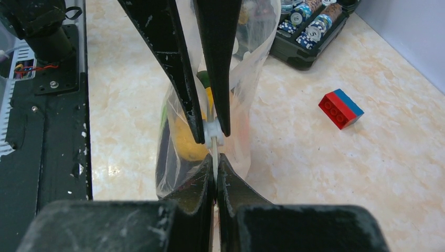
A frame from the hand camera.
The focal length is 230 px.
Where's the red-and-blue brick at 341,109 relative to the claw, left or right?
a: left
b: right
b: right
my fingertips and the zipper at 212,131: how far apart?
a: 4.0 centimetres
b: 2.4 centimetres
a: 4.0 centimetres
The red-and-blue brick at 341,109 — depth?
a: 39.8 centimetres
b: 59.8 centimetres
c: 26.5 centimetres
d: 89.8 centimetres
a: 39.8 centimetres
